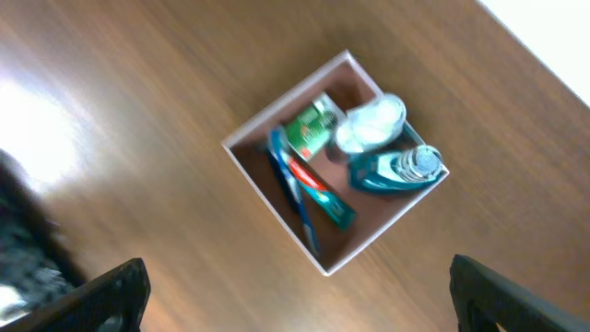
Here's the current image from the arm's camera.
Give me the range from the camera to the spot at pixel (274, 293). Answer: About 41.8 centimeters
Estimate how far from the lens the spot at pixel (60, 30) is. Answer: About 46.8 centimeters
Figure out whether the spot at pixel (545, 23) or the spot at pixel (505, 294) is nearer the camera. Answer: The spot at pixel (505, 294)
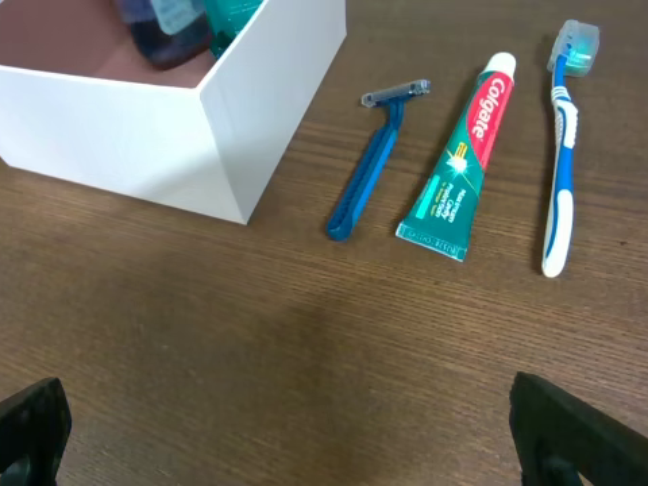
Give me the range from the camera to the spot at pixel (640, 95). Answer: About 28.5 centimeters
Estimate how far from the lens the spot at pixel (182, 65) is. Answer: About 33.9 centimeters
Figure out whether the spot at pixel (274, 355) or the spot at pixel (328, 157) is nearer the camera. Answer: The spot at pixel (274, 355)
